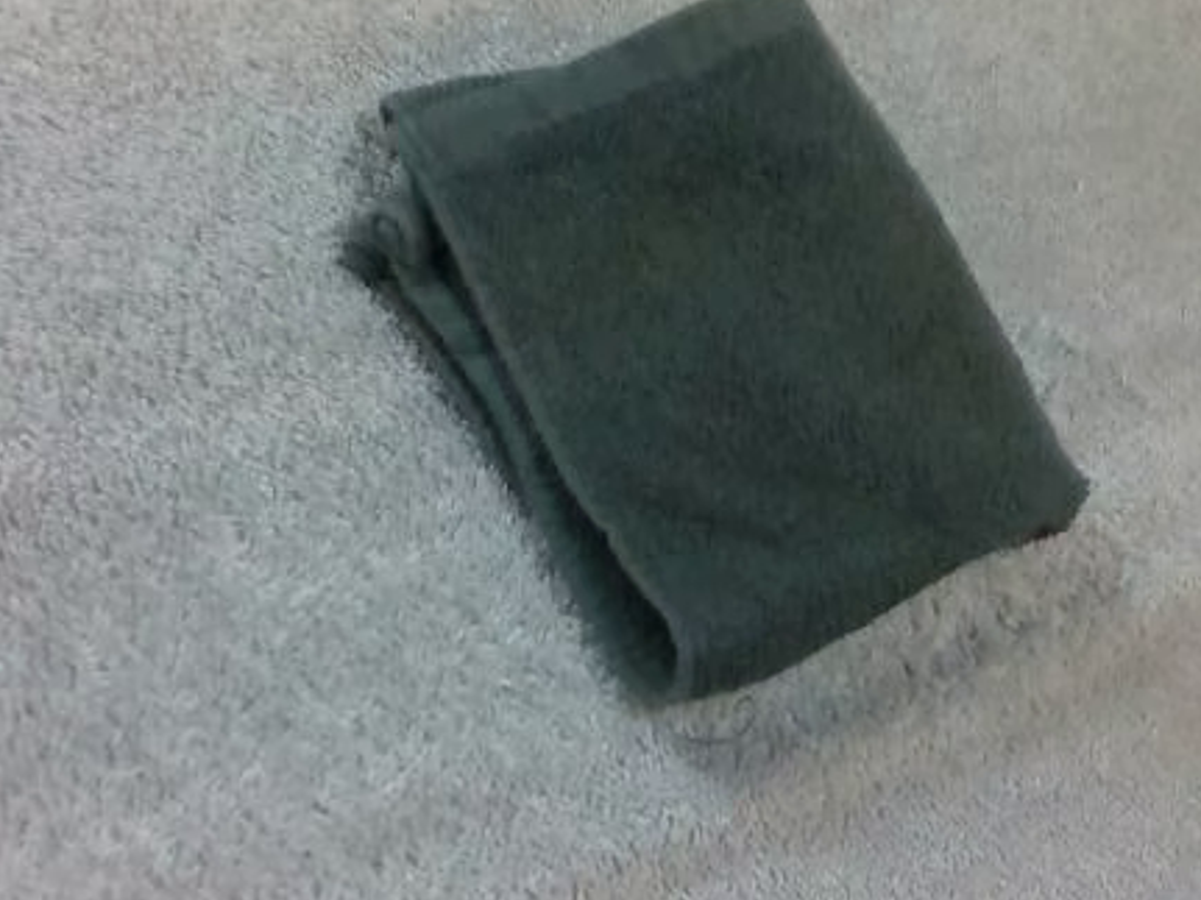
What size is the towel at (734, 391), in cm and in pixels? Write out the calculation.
True size ≈ 13.5 cm
Endpoints: (557, 67), (860, 622)
Size in the image = sqrt((860 - 557)^2 + (622 - 67)^2) = 632 px
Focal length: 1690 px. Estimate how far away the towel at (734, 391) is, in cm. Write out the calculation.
Distance = focal length * true size / size in the image = 1690 * 13.5 / 632 = 36.1 cm
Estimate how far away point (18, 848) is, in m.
0.262
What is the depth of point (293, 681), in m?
0.295
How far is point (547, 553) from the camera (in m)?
0.332
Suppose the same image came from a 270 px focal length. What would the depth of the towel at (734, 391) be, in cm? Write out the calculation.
Distance = focal length * true size / size in the image = 270 * 13.5 / 632 = 5.8 cm
